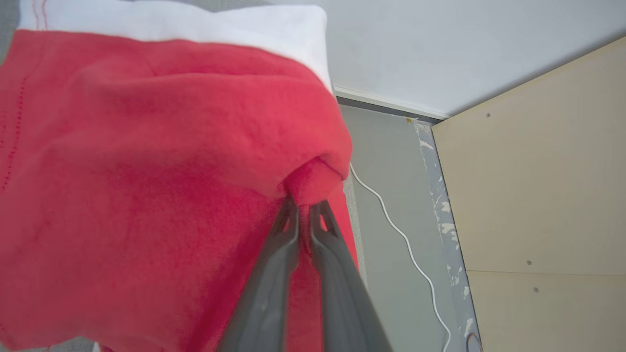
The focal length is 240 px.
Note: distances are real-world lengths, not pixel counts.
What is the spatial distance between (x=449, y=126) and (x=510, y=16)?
442 millimetres

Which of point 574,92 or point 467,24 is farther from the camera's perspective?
point 574,92

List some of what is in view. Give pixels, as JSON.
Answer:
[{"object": "red garment", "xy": [146, 170]}, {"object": "white cable", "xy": [406, 239]}, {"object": "tan panel", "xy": [537, 186]}]

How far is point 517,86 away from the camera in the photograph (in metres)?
0.71

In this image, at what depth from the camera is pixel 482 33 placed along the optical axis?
0.52 meters

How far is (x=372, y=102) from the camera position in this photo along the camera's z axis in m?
0.75

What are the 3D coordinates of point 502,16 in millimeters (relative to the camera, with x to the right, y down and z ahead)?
(393, -375, 477)

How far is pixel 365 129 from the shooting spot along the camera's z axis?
79.3 cm

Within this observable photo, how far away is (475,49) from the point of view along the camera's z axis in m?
0.56

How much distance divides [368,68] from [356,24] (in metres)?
0.14

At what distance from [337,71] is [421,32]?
0.20 meters

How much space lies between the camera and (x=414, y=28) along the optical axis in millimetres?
492

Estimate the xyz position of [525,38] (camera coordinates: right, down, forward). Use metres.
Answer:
(0.500, -0.371, 0.537)

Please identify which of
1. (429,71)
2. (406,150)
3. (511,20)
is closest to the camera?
(511,20)

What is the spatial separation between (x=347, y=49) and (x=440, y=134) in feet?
1.89

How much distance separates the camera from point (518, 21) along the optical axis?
49.2cm

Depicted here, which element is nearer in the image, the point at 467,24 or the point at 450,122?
the point at 467,24

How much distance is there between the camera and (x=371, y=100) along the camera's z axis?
0.73 meters
